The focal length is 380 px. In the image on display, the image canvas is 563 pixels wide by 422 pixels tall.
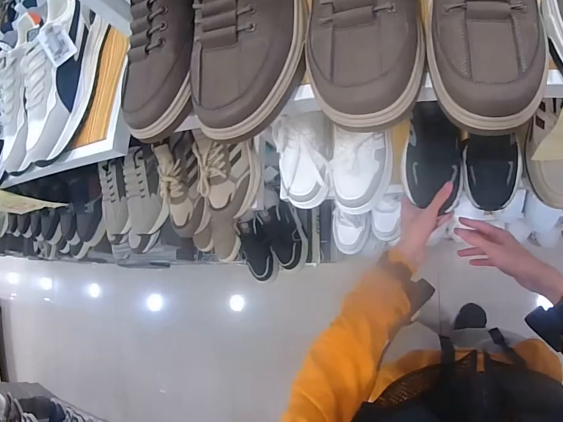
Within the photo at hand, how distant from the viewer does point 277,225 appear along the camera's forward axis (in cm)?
110.0

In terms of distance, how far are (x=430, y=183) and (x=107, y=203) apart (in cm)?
74.3

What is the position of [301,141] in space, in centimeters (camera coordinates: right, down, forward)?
(3.3, -11.9, 65.5)

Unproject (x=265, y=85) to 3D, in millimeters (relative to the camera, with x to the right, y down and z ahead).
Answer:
(-16, -103, 307)

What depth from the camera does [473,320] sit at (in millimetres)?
1209

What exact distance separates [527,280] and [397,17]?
1.217 ft

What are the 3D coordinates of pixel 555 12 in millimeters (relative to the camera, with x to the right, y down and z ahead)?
(213, -168, 222)

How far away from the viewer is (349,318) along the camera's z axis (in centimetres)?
46.4

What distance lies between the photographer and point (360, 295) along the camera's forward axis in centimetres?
47.9

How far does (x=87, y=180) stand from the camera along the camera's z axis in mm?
901

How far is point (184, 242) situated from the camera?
4.073ft

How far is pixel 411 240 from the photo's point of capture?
522 mm

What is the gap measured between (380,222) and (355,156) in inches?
16.86

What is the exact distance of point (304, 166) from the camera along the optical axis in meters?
0.67

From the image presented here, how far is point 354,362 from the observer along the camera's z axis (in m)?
0.42
